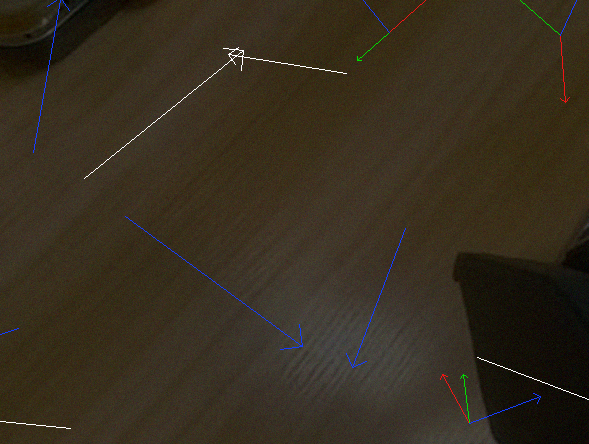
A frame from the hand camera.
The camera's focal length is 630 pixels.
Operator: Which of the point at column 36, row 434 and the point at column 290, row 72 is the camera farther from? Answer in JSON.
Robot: {"result": "point at column 290, row 72"}
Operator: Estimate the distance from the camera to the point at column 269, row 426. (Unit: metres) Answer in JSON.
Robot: {"result_m": 0.299}
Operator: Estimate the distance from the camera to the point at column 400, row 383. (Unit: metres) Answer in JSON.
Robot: {"result_m": 0.324}
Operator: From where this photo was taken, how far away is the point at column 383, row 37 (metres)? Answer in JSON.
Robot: {"result_m": 0.419}
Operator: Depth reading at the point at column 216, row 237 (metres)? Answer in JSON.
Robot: {"result_m": 0.337}
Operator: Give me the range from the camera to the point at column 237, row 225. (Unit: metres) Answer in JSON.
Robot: {"result_m": 0.343}
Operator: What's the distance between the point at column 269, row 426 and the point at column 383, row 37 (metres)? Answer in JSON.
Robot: {"result_m": 0.250}
